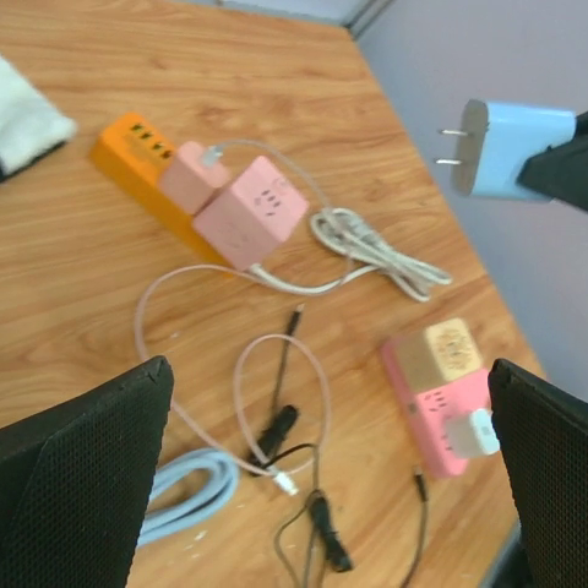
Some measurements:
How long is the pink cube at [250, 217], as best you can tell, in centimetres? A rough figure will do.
8
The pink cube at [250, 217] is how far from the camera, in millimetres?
407
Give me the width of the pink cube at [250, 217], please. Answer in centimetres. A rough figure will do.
6
